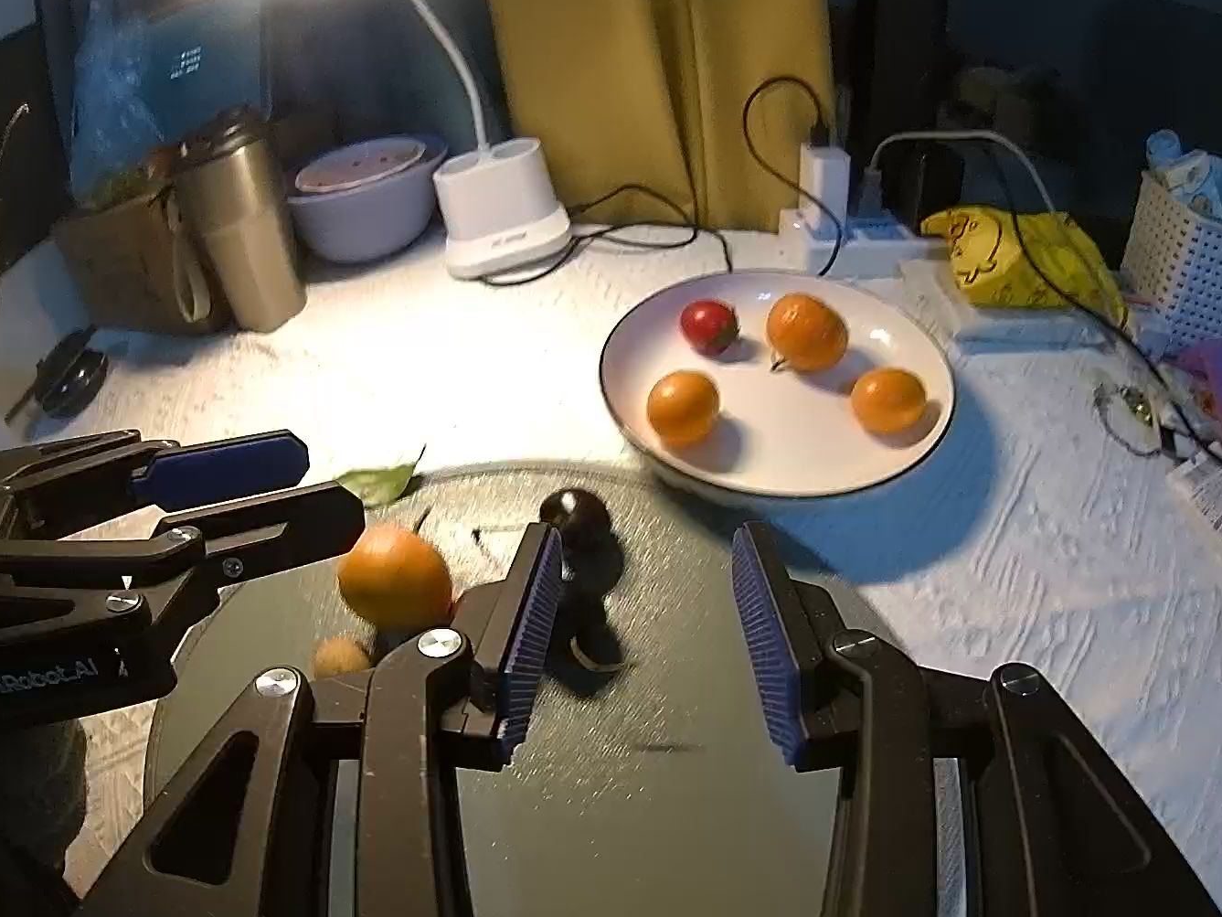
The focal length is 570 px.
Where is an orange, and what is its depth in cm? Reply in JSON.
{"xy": [802, 330], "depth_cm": 27.4}
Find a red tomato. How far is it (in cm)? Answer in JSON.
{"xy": [711, 325], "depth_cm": 30.1}
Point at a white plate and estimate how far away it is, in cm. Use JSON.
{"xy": [788, 437], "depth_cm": 26.2}
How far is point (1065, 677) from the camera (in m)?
0.154
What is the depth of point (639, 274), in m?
0.403
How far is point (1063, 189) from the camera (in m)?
0.462
